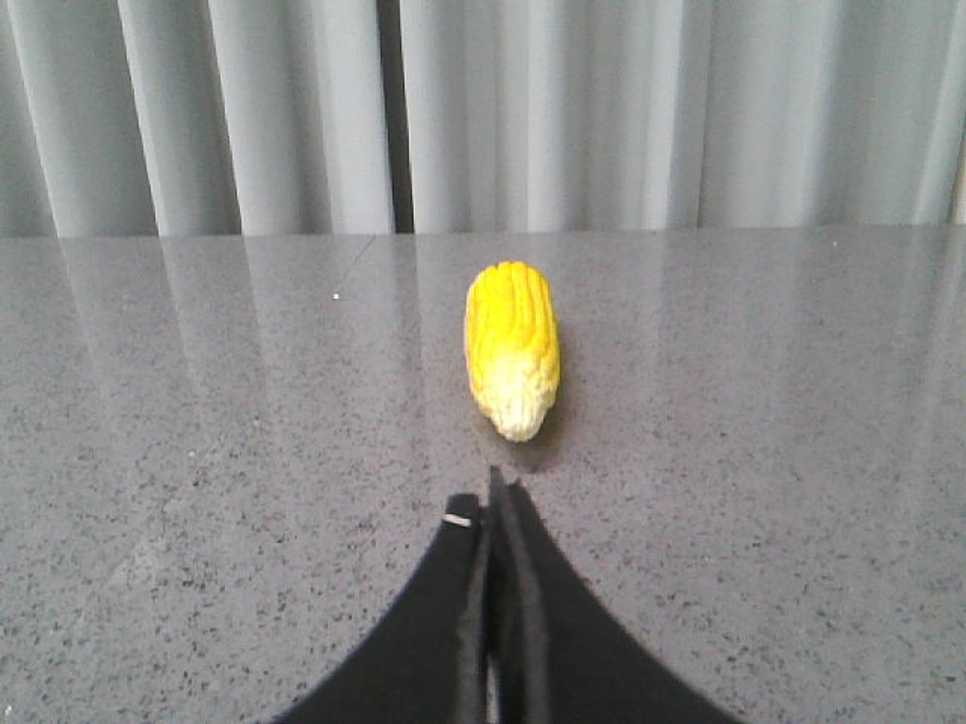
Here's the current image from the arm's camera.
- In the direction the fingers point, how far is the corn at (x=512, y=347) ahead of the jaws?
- ~221 millimetres
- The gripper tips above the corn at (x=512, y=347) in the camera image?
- no
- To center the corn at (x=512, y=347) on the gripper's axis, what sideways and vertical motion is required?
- right by 11 millimetres, then down by 50 millimetres
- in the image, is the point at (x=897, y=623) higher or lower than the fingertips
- lower
